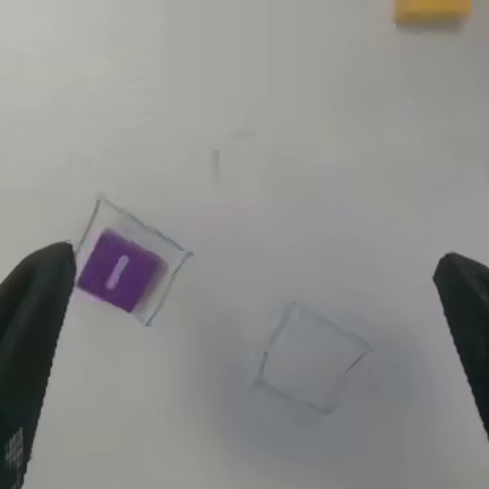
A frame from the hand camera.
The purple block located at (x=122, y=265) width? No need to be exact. 3 centimeters.
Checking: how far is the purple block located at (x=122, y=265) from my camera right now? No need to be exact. 24 centimeters.
